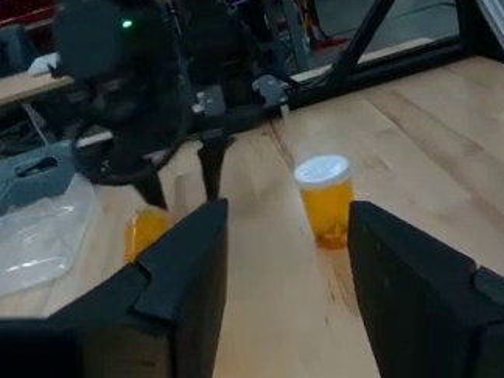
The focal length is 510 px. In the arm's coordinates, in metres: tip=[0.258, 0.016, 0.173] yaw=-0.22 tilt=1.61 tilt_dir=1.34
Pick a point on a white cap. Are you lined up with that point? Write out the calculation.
White cap: pixel (322, 171)
Spot straight below the gripper: below the image
Error right in the image ~ 0.014 m
Error up in the image ~ 0.276 m
Image right, in the arm's axes = (cos(yaw), sin(yaw)) = (cos(-0.22), sin(-0.22)) = (0.976, -0.218)
Image up, in the arm's axes = (-sin(yaw), cos(yaw)) = (0.218, 0.976)
Move = error right * image right + error up * image up = 0.014 * (0.976, -0.218) + 0.276 * (0.218, 0.976) = (0.074, 0.266) m
New position = tip + move = (0.258, 0.016) + (0.074, 0.266) = (0.332, 0.282) m
Length of the move = sqrt(0.074**2 + 0.266**2) = 0.276 m
Lined up (within 0.02 m)? 0.276 >= 0.02, so no
